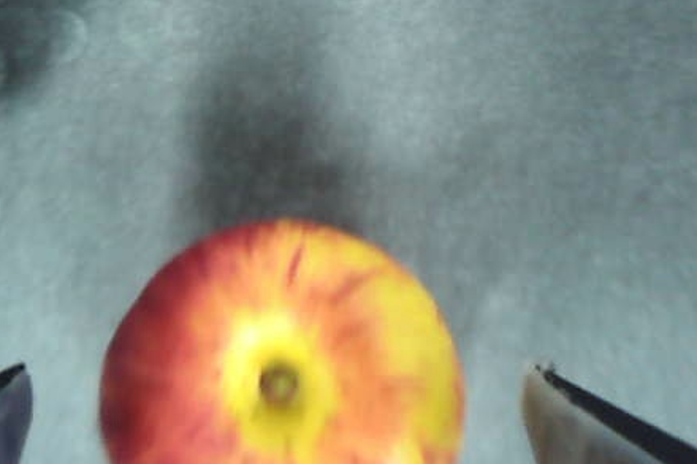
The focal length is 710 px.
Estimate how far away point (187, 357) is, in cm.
12.8
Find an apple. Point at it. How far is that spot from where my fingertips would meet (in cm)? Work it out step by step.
Where the fingertips would meet: at (286, 383), depth ~ 13.4 cm
Apple: at (282, 384), depth ~ 12.9 cm
Ahead = object depth - fingertip depth = 12.9 - 13.4 = -0.5 cm
Right of the fingertips ~ -0.1 cm
Down from the fingertips ~ -0.1 cm
Total distance = sqrt(ahead**2 + right**2 + down**2) = sqrt((-0.5)**2 + (-0.1)**2 + (-0.1)**2) = 0.5 cm
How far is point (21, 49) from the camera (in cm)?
20.8
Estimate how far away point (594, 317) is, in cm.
19.9
